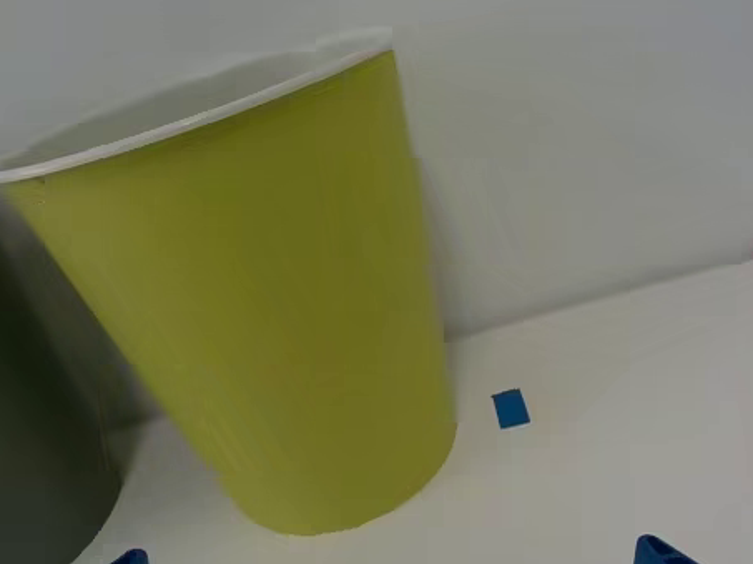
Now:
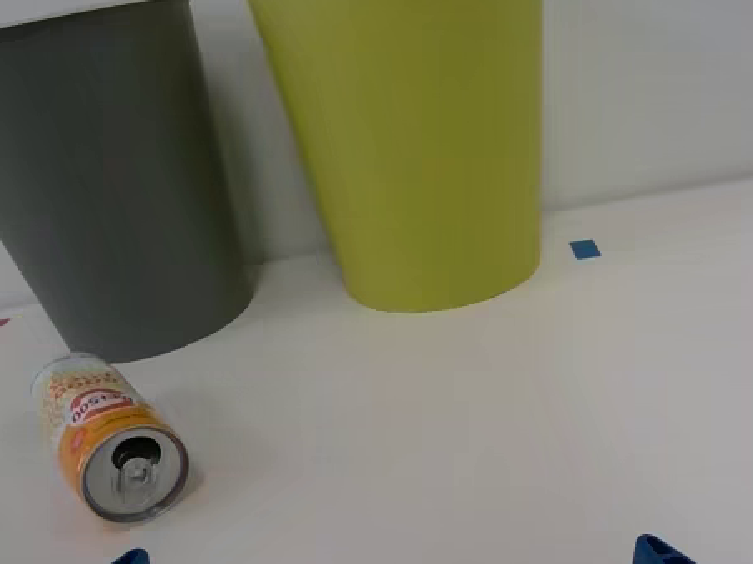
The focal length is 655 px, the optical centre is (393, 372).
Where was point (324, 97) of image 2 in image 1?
[127, 321]
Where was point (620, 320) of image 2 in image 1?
[552, 562]
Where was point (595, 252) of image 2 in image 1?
[523, 413]
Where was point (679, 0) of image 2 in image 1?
[594, 87]
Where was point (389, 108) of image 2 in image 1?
[213, 335]
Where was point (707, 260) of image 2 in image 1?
[657, 436]
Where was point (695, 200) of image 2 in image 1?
[639, 315]
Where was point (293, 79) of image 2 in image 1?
[86, 294]
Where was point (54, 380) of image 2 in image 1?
out of view
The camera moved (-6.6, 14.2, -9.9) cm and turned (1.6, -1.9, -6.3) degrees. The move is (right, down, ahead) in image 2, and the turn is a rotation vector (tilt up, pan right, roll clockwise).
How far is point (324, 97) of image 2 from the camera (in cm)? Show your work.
In image 1: (127, 321)
Lens distortion: small
Corrected for the turn = (127, 321) rotated by (-1.6, 1.9, 6.3) degrees = (159, 313)
Parallax in y = 313 - 97 = 216 px
Pixels from centre = 313 - 372 = -59 px
Depth = (focal length * move down - pixels from centre * move ahead) / parallax = (655 * 14.2 - (-59) * (-9.9)) / 216 = (9301 - 584.1) / 216 = 8716.9 / 216 = 40.4 cm
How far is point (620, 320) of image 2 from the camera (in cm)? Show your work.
In image 1: (552, 562)
Lens distortion: small
Corrected for the turn = (552, 562) rotated by (-1.6, 1.9, 6.3) degrees = (553, 601)
Parallax in y = 601 - 320 = 281 px
Pixels from centre = 601 - 372 = 229 px
Depth = (focal length * move down - pixels from centre * move ahead) / parallax = (655 * 14.2 - 229 * (-9.9)) / 281 = (9301 - (-2267.1)) / 281 = 11568.1 / 281 = 41.2 cm
